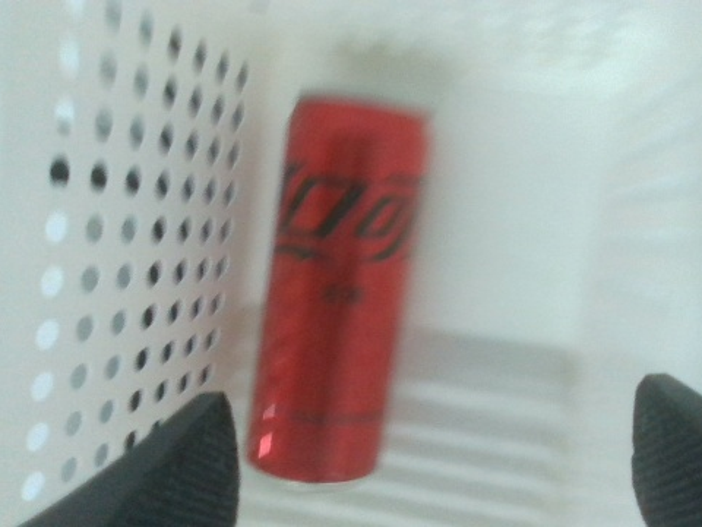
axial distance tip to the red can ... 12 centimetres
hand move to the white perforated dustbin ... 10 centimetres to the left, then 1 centimetre up, then 10 centimetres forward
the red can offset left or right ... 3 centimetres to the left
